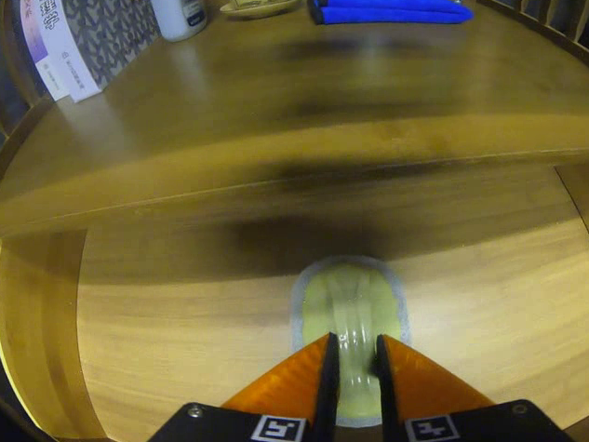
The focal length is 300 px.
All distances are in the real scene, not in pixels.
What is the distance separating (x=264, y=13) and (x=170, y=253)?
0.259 m

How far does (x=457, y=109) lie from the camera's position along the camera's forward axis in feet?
0.412

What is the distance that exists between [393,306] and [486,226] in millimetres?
104

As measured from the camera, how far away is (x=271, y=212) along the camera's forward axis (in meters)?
0.237

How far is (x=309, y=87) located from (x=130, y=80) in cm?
16.6

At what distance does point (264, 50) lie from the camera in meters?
0.185

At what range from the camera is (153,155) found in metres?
0.140

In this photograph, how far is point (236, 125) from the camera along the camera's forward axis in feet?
0.459

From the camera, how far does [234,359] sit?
184mm

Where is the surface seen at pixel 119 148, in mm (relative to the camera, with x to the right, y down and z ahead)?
(-103, -45, 150)

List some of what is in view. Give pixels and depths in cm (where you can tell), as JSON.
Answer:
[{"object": "wooden drawer", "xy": [198, 332], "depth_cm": 19.7}, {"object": "booklet", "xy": [87, 6]}, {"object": "yellow-green cloth", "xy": [350, 300]}, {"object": "wooden countertop", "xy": [328, 100], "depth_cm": 14.0}, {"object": "folded blue towel", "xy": [394, 5], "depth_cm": 18.8}]

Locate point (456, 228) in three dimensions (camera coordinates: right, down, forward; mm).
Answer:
(119, 7, 203)

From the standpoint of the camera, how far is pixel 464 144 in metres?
0.113

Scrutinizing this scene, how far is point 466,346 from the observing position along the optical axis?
159 millimetres

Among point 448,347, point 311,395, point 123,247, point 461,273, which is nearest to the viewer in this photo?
point 311,395

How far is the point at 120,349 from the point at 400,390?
21.9 centimetres

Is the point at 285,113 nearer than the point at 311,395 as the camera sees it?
No

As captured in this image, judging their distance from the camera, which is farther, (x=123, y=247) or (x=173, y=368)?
(x=123, y=247)
